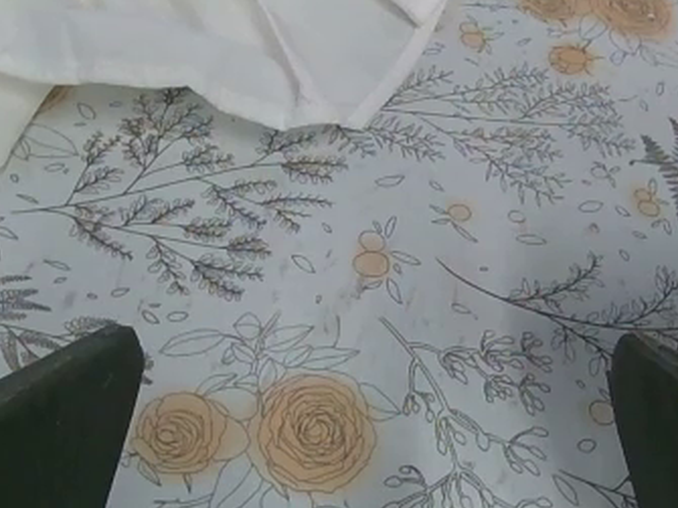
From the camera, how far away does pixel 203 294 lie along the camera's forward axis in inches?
10.63

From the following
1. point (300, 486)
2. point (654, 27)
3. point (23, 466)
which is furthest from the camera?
point (654, 27)

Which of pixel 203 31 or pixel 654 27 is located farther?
pixel 654 27

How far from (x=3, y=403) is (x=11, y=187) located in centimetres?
19.8

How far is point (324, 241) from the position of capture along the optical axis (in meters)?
0.286

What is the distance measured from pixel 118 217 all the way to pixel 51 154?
3.9 centimetres

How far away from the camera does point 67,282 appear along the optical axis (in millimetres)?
268

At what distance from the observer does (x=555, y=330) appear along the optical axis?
0.897 feet

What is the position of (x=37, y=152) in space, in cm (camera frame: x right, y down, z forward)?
(-11.1, -3.7, 29.6)

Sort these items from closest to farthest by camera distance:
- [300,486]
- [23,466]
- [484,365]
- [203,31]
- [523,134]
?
1. [23,466]
2. [300,486]
3. [484,365]
4. [203,31]
5. [523,134]

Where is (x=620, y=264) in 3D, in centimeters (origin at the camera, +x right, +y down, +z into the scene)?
(10.6, 0.4, 29.1)

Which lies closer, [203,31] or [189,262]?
[189,262]

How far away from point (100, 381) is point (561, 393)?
17.2 cm

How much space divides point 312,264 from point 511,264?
0.239 ft

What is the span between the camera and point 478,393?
25.9cm

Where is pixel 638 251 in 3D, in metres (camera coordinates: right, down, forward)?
(0.115, -0.001, 0.295)

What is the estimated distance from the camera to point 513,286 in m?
0.282

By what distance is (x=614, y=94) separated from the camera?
0.341 meters

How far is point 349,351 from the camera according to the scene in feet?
0.863

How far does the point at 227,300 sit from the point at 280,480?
6.4 centimetres

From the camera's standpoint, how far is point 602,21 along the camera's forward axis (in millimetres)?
367

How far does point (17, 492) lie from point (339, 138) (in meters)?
0.224
